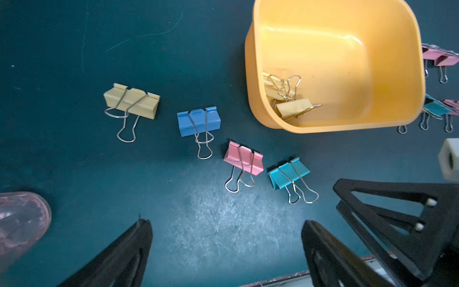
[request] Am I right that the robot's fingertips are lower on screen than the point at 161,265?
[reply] No.
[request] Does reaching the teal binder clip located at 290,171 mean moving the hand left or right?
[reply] Hmm, right.
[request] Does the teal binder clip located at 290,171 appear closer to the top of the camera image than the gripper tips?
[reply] Yes.
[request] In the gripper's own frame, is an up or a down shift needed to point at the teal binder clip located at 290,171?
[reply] For pointing at the teal binder clip located at 290,171, the required vertical shift in the gripper's frame is down.
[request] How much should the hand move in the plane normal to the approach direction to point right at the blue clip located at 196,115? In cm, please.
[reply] The alignment correction needed for the blue clip located at 196,115 in the end effector's frame is 3.8 centimetres to the left and 2.1 centimetres up.
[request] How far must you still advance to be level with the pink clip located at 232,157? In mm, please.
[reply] 110 millimetres forward.
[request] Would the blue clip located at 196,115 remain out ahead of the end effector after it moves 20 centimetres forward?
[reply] no
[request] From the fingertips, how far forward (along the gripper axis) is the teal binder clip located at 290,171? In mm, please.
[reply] Around 123 millimetres forward.
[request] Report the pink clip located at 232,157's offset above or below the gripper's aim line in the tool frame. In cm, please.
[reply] The TCP, moving up or down in gripper coordinates to center on the pink clip located at 232,157, needs to go 2.4 centimetres down.
